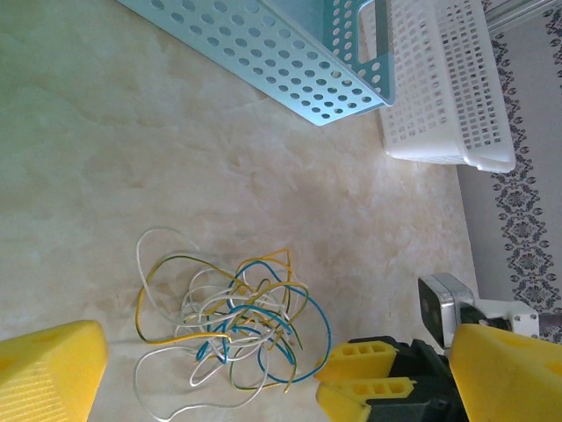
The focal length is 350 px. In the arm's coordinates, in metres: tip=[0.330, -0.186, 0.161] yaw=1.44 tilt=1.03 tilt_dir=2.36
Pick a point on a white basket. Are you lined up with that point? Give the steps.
White basket: at (448, 118)
Where the gripper would land, going straight down: (94, 326)
Error right in the image ≈ 0.293 m
Error up in the image ≈ 0.214 m
Image right, in the arm's axes = (cos(yaw), sin(yaw)) = (cos(1.44), sin(1.44)) = (0.130, 0.991)
Image up, in the arm's axes = (-sin(yaw), cos(yaw)) = (-0.991, 0.130)
Move = error right × image right + error up × image up = 0.293 × (0.130, 0.991) + 0.214 × (-0.991, 0.130) = (-0.174, 0.318) m
New position = tip + move = (0.330, -0.186) + (-0.174, 0.318) = (0.156, 0.132) m
Distance to move = √((-0.174)² + 0.318²) = 0.362 m
Lined up (within 0.02 m)? 0.362 ≥ 0.02, so no
